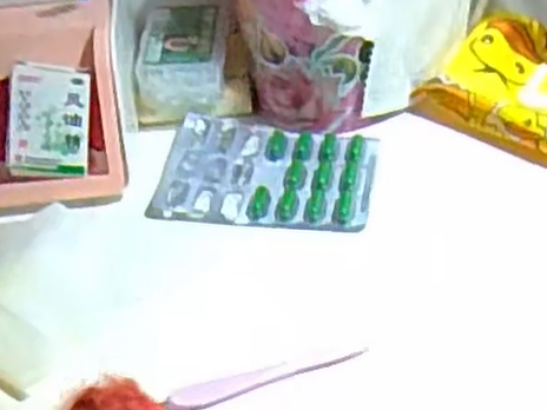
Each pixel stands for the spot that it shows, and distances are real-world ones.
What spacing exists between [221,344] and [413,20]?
20.9 cm

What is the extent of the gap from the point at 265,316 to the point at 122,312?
71mm

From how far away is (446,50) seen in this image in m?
0.551

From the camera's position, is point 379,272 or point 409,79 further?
point 409,79

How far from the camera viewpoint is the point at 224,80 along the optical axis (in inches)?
21.67

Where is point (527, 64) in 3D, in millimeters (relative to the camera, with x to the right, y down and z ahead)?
(158, -87, 558)

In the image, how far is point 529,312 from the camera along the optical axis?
423 mm

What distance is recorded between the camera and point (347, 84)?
1.693 feet

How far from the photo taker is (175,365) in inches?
16.70

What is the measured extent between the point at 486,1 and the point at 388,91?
0.369ft

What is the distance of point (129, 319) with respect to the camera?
43.7cm

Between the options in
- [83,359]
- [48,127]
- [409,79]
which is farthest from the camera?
[409,79]

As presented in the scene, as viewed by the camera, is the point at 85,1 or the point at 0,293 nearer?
the point at 0,293

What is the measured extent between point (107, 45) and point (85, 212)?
0.299ft

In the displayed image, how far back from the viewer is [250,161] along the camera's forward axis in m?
0.521

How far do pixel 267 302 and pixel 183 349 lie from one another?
5.0cm

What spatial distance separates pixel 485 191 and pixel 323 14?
130 millimetres

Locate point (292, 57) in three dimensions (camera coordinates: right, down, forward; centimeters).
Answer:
(1.1, -8.3, 50.5)

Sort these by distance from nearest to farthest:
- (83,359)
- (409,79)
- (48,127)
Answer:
(83,359), (48,127), (409,79)

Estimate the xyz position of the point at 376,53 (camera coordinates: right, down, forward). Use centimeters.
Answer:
(5.7, -8.4, 50.0)

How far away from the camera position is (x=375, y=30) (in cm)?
48.1

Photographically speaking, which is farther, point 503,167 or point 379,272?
point 503,167

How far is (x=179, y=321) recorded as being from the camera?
17.34 inches
